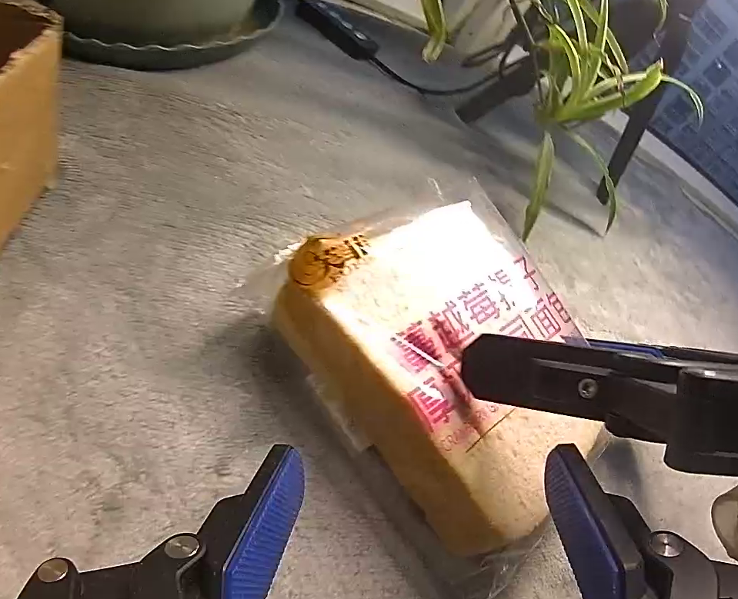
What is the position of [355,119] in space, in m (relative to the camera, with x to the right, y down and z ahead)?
(-0.009, -0.097, 0.243)

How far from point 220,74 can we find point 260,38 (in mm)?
48

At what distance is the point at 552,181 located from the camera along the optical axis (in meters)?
0.302

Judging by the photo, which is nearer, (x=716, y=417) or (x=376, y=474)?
(x=716, y=417)

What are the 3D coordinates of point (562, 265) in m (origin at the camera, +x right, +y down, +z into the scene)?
(0.108, -0.020, 0.250)

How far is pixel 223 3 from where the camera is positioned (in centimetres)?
19.9

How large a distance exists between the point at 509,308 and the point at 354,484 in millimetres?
75

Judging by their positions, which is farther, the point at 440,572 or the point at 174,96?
the point at 174,96

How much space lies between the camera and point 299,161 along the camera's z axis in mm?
207

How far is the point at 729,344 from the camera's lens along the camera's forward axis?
314 mm

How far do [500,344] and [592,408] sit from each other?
0.099 feet

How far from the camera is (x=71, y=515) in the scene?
9.9 centimetres

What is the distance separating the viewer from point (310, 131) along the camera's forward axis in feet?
0.725

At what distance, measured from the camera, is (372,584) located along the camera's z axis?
0.122m

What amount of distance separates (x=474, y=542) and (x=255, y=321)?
0.325 ft

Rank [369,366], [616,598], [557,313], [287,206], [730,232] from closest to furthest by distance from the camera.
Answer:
[616,598] < [369,366] < [557,313] < [287,206] < [730,232]

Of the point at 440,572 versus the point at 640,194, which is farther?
the point at 640,194

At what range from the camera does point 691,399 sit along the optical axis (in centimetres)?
7.1

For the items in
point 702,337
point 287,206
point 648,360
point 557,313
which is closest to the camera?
point 648,360

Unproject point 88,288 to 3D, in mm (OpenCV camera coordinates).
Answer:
(-92, -5, 135)

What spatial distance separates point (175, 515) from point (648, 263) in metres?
0.336

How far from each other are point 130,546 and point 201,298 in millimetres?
81

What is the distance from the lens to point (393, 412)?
0.417ft
